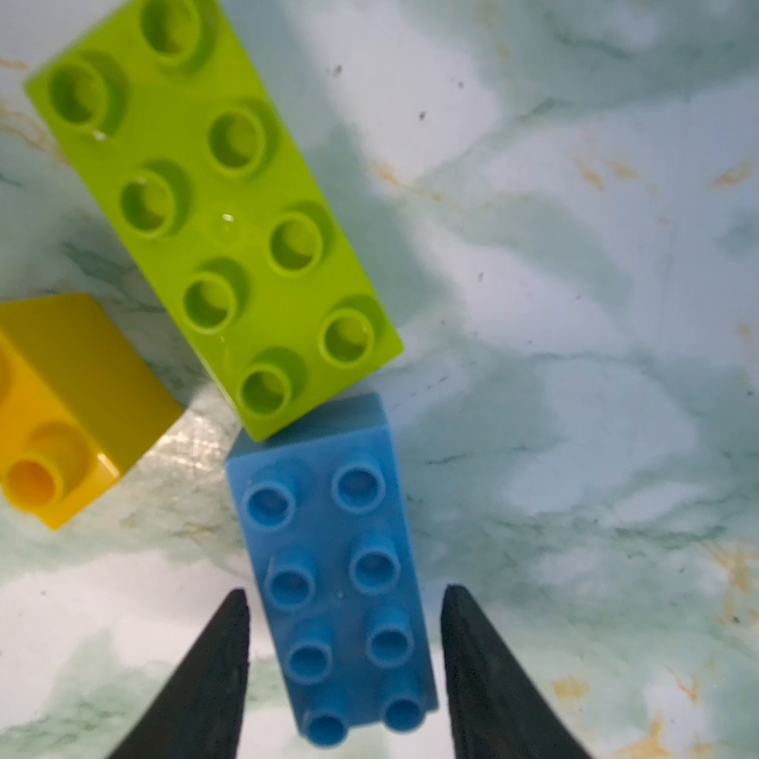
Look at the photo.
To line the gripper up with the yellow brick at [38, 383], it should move 45 mm to the left and 58 mm up.
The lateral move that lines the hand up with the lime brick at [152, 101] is 28 mm to the left.
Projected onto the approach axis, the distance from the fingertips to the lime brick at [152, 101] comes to 12 mm.
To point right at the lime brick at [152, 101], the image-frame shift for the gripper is up.
